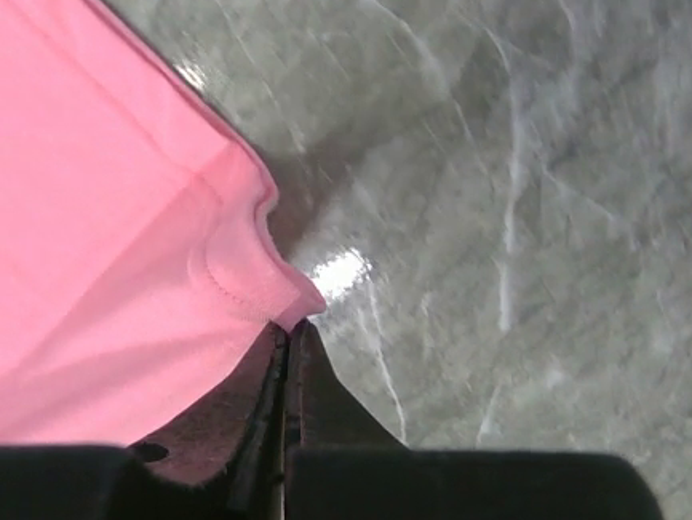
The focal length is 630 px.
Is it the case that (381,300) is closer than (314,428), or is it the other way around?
(314,428)

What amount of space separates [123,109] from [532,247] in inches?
5.40

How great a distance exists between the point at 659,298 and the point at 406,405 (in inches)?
3.65

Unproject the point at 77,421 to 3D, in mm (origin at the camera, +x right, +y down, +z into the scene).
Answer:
(-108, 65, 246)

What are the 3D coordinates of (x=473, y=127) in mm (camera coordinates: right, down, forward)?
(38, -40, 192)

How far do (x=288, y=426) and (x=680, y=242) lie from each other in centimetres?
16.3

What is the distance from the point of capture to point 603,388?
0.737ft

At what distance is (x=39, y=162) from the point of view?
0.661 feet

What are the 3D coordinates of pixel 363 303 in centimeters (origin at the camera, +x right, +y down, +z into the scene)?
(0.6, 1.5, 21.7)

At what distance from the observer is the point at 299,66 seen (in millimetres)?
187

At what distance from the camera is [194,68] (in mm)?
189

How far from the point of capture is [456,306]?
0.707ft

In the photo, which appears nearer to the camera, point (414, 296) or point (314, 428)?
point (314, 428)

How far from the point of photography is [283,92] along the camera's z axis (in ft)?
0.625

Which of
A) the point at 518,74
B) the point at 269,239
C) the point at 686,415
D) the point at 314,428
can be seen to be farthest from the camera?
the point at 686,415

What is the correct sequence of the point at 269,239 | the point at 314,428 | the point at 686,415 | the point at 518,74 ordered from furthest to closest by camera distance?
the point at 686,415, the point at 269,239, the point at 518,74, the point at 314,428

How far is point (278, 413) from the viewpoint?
0.096 meters

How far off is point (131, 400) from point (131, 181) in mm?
89

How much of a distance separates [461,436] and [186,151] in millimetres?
142

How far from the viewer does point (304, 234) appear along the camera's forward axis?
20.8cm

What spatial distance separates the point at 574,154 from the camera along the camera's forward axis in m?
0.193

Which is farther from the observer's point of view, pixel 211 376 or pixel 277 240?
pixel 211 376

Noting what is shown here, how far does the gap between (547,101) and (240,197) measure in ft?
0.321
